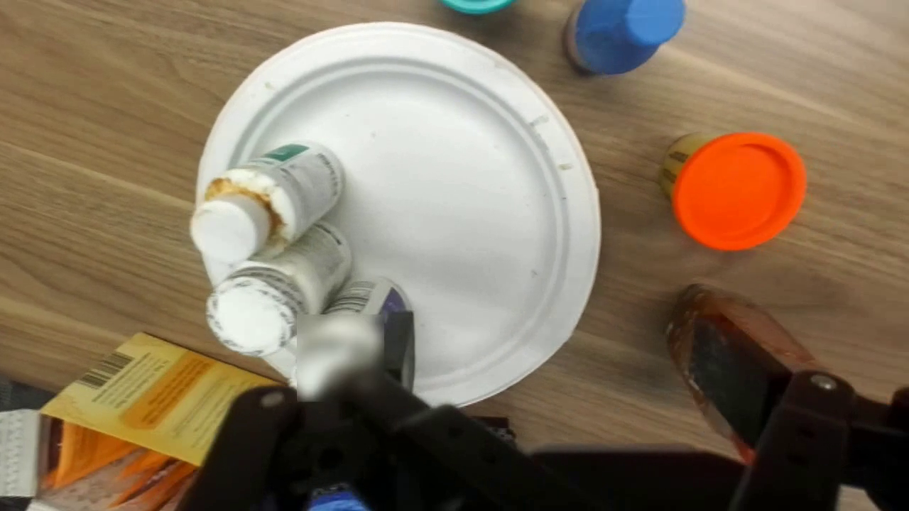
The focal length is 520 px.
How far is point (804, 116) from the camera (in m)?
0.259
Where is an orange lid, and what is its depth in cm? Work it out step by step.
Position in the image: (738, 191)
Edges: (732, 133), (735, 250)
Size in pixels = √((735 − 732)² + (250 − 133)²) = 117 px
Physical size ≈ 4.9 cm
Distance from the camera = focal length × physical size ÷ size in pixels = 520 × 4.9 ÷ 117 = 21.8 cm
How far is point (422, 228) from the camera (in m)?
0.296
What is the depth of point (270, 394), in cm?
10.6
